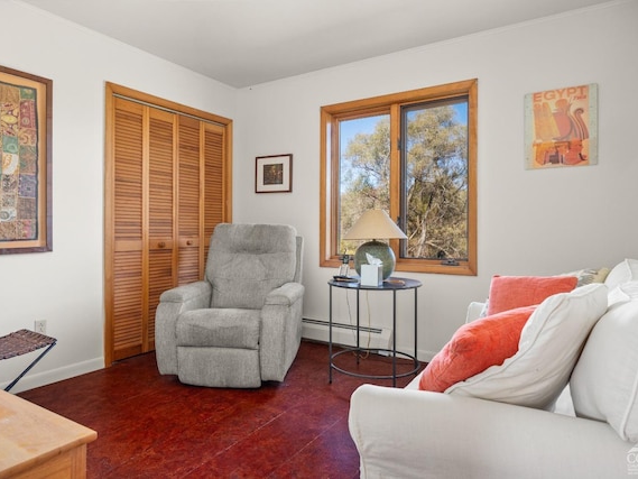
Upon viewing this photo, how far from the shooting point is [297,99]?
3.84 meters

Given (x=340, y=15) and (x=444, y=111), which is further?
(x=444, y=111)

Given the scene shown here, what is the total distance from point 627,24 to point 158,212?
11.4 feet

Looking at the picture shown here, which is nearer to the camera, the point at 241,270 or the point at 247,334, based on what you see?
the point at 247,334

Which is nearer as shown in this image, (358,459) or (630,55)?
(358,459)

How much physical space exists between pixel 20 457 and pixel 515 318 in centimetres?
138

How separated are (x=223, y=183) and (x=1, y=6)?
81.6 inches

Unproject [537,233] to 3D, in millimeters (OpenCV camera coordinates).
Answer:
(1459, -38, 2845)

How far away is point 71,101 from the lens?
2821 mm

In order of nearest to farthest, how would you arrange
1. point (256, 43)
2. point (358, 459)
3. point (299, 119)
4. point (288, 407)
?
point (358, 459) → point (288, 407) → point (256, 43) → point (299, 119)

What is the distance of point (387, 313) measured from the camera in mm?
3449

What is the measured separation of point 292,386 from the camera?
271cm

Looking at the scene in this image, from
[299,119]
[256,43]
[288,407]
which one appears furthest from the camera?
[299,119]

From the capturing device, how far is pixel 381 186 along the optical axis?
3.56 meters

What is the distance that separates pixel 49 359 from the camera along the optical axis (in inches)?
107

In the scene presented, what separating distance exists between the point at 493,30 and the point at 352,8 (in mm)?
1046

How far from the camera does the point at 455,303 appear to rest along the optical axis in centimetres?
313

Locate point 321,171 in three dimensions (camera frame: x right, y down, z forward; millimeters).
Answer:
(18, -604, 3714)

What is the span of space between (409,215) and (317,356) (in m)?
1.35

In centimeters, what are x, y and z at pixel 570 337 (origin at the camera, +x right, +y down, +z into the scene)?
(61, 24, 103)

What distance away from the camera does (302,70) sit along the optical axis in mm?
3693

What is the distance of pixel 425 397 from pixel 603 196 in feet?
7.38

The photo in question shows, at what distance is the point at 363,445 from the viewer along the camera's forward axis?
1116mm
